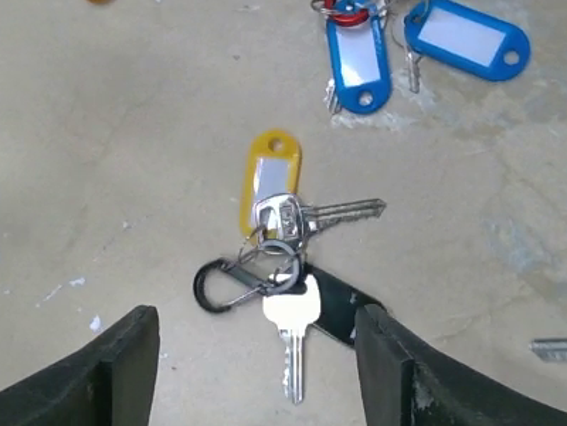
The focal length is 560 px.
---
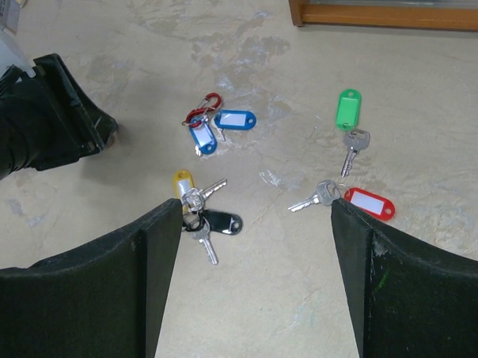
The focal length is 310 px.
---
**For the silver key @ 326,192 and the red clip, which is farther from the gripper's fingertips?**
The red clip.

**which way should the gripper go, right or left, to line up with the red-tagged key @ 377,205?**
Right.

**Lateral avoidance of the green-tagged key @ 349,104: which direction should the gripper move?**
Left.

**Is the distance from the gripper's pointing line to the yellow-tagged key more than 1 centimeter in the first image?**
Yes.

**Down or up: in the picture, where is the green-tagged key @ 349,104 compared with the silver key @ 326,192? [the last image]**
Up.

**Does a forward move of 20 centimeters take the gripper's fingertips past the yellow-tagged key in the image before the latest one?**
Yes.

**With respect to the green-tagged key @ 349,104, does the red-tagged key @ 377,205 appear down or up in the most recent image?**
Down.

